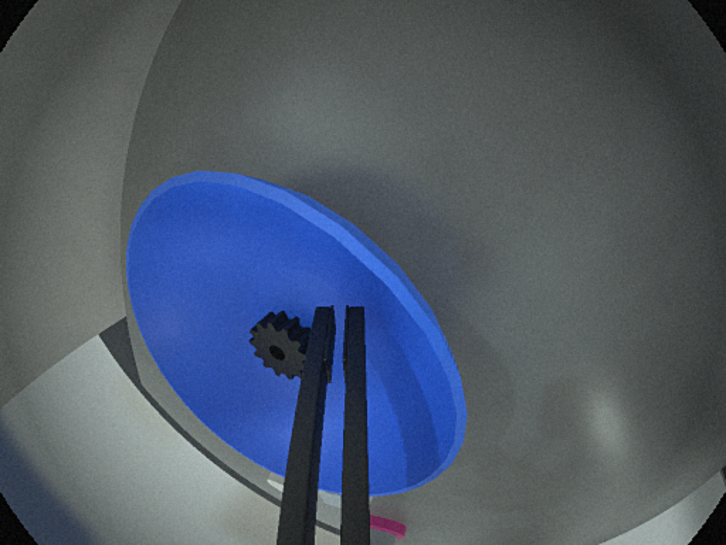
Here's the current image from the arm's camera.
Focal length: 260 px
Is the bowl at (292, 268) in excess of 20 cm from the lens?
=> Nope.
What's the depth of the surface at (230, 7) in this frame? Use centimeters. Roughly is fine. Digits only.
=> 8
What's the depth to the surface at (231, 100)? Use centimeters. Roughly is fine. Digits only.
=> 11
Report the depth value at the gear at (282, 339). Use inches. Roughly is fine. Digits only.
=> 5
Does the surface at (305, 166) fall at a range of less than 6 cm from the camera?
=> Nope.
